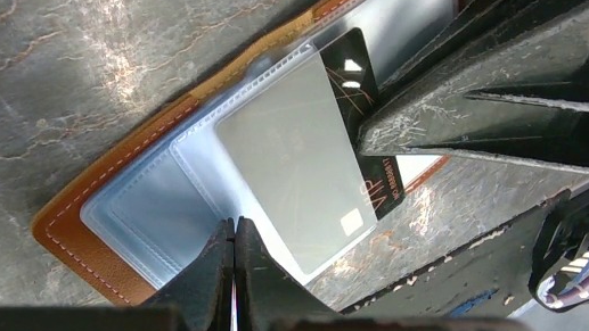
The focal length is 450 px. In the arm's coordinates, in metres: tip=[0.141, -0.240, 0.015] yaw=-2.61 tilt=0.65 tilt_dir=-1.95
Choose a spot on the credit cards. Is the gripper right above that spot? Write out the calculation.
Credit cards: at (293, 163)
Going straight down, the gripper lands at: (220, 218)
Offset right in the image ≈ 0.022 m
Offset up in the image ≈ 0.020 m
Image right, in the arm's axes = (cos(yaw), sin(yaw)) = (cos(-2.61), sin(-2.61)) = (-0.862, -0.507)
Image up, in the arm's axes = (-sin(yaw), cos(yaw)) = (0.507, -0.862)
Move = offset right × image right + offset up × image up = 0.022 × (-0.862, -0.507) + 0.020 × (0.507, -0.862) = (-0.009, -0.028) m
Goal = tip + move = (0.141, -0.240) + (-0.009, -0.028) = (0.132, -0.268) m
Length of the move = √((-0.009)² + (-0.028)²) = 0.029 m
Lined up (within 0.02 m)? 0.029 ≥ 0.02, so no
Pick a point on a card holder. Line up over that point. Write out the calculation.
Card holder: at (137, 223)
Going straight down, the gripper lands at: (220, 218)
Offset right in the image ≈ -0.030 m
Offset up in the image ≈ 0.012 m
Image right, in the arm's axes = (cos(yaw), sin(yaw)) = (cos(-2.61), sin(-2.61)) = (-0.862, -0.507)
Image up, in the arm's axes = (-sin(yaw), cos(yaw)) = (0.507, -0.862)
Move = offset right × image right + offset up × image up = -0.030 × (-0.862, -0.507) + 0.012 × (0.507, -0.862) = (0.032, 0.005) m
Goal = tip + move = (0.141, -0.240) + (0.032, 0.005) = (0.173, -0.235) m
Length of the move = √(0.032² + 0.005²) = 0.032 m
Lined up before the move (within 0.02 m)? 0.032 ≥ 0.02, so no
